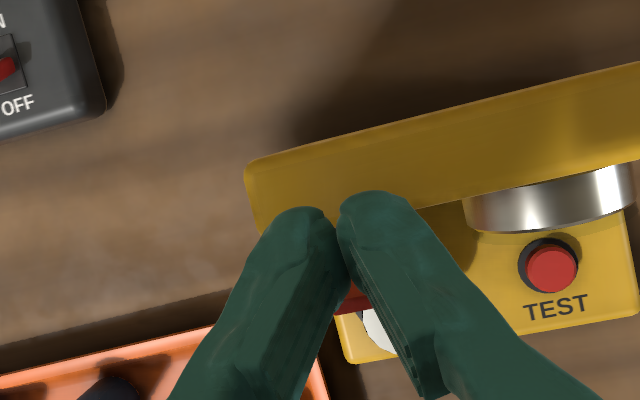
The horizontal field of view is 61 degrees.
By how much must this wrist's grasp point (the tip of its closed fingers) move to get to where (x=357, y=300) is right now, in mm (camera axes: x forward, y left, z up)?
(17, -4, -17)

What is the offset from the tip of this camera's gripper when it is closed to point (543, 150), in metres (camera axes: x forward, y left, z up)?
(0.049, -0.065, 0.024)

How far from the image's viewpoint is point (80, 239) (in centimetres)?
32.2

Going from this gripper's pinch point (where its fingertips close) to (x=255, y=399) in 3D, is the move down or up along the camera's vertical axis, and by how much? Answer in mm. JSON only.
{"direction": "down", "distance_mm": 25}

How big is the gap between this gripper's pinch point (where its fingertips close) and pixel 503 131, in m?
0.079

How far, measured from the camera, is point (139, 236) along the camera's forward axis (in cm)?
31.7

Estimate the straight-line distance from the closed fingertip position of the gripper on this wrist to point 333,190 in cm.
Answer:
6.2

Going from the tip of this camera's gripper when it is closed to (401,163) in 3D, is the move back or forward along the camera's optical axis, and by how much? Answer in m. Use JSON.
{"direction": "forward", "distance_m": 0.056}

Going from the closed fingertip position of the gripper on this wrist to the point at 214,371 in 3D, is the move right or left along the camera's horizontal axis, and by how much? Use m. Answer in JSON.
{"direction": "left", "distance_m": 0.023}

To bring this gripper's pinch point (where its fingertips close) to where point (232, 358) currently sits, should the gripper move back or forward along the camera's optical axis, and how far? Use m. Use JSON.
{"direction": "back", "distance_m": 0.033}

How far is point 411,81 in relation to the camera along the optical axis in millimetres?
281

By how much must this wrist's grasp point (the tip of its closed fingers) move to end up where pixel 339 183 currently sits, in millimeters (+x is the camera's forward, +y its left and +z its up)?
(61, -1, 14)

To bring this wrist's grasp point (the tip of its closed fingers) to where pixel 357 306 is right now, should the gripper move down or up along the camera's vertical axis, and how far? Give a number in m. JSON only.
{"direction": "down", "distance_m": 0.019}

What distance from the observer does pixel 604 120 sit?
0.168 metres

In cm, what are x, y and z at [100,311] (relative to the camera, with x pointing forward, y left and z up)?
(32.8, 13.2, -6.7)

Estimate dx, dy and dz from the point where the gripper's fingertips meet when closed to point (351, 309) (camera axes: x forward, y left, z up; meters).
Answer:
(0.018, -0.003, -0.020)
